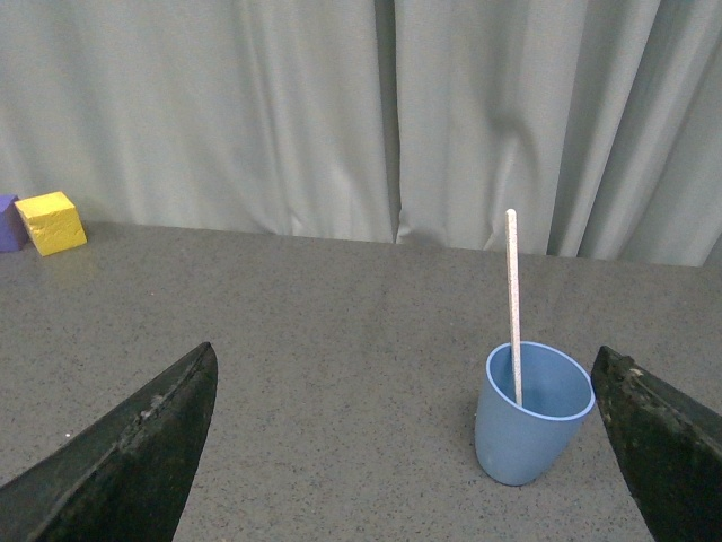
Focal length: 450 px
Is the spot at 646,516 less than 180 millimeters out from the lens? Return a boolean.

True

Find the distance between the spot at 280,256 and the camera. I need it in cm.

Along the camera's viewing axis, the spot at 280,256 is 65.8 centimeters out.

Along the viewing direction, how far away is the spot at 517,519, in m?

Seen from the camera, the spot at 517,519 lies at a depth of 0.345 meters.

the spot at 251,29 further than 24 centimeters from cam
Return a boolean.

True

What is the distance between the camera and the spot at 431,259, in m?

In camera coordinates, the spot at 431,259 has a depth of 0.680 meters.

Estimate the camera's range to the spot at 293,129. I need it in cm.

Measured from the camera, the spot at 293,129 is 60.3 centimeters away.

